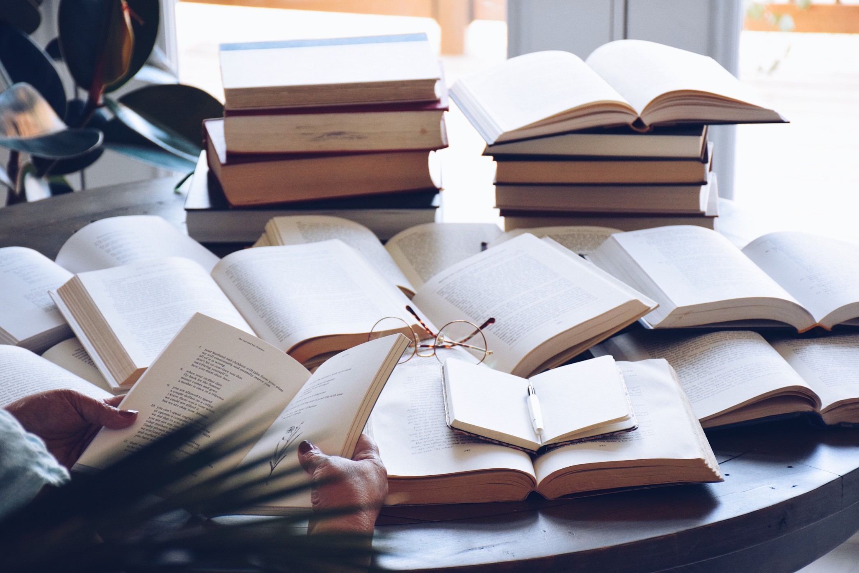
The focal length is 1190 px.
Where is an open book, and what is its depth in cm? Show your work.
Position in the image: (492, 285)
Opposite edges: (272, 220), (623, 326)
Span in pixels = sqrt((623 - 272)**2 + (326 - 220)**2) = 367 px
Actual span ~ 40.9 cm
Depth = focal length * actual span / span in pixels = 1190 * 40.9 / 367 = 132.6 cm
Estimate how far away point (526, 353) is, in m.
1.213
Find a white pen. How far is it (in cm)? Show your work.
Position in the image: (535, 411)
Opposite edges: (529, 384), (541, 438)
Span in pixels = sqrt((541 - 529)**2 + (438 - 384)**2) = 55 px
Actual span ~ 5.2 cm
Depth = focal length * actual span / span in pixels = 1190 * 5.2 / 55 = 112.5 cm
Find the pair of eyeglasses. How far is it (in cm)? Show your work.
Position in the image: (439, 342)
Opposite edges: (370, 330), (491, 350)
Span in pixels = sqrt((491 - 370)**2 + (350 - 330)**2) = 123 px
Actual span ~ 13.0 cm
Depth = focal length * actual span / span in pixels = 1190 * 13.0 / 123 = 125.8 cm
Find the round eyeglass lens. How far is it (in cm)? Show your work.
Position in the image: (460, 342)
Opposite edges: (435, 338), (485, 345)
Span in pixels = sqrt((485 - 435)**2 + (345 - 338)**2) = 50 px
Actual span ~ 5.4 cm
Depth = focal length * actual span / span in pixels = 1190 * 5.4 / 50 = 128.5 cm
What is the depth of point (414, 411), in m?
1.130
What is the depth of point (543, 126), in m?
1.476
